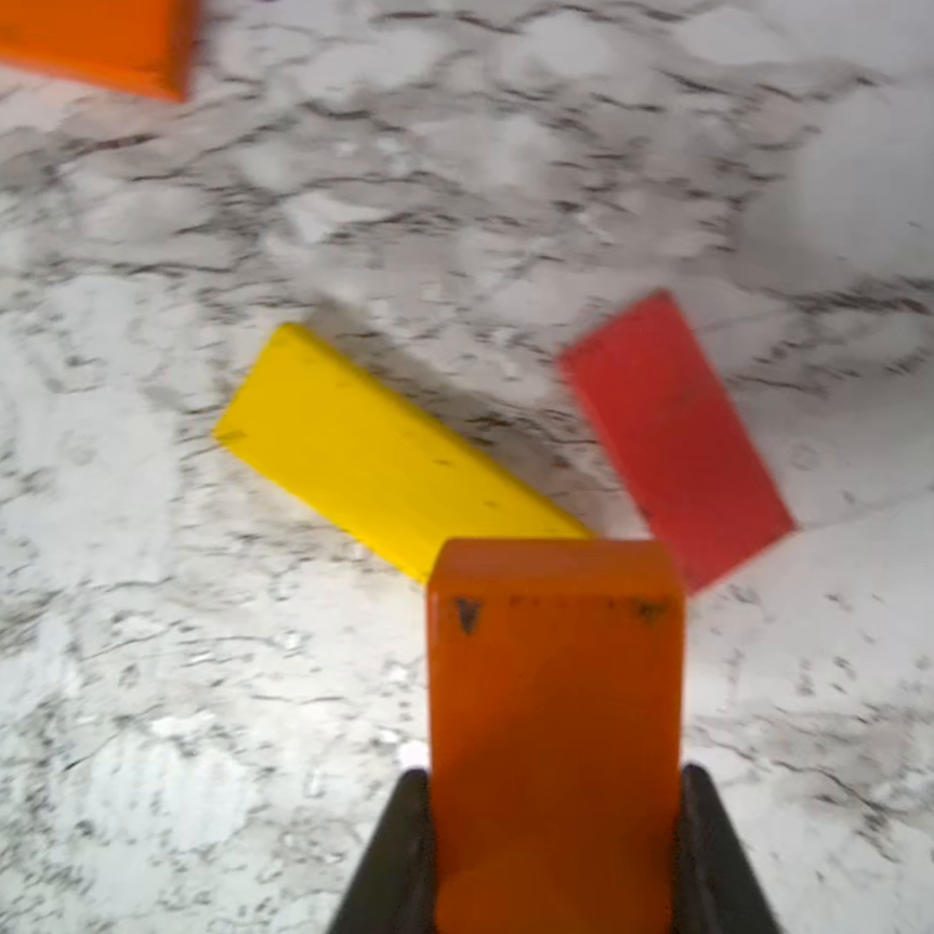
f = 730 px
true width of the red bar at (676, 437) (centimetres): 3.0
the red bar at (676, 437) max extent (centimetres): 6.0
closer to camera (the orange rectangular bar at (554, 667) vs the red bar at (676, 437)): orange rectangular bar
camera-to-yellow bar at (381, 462) distance (centimetres): 16.3
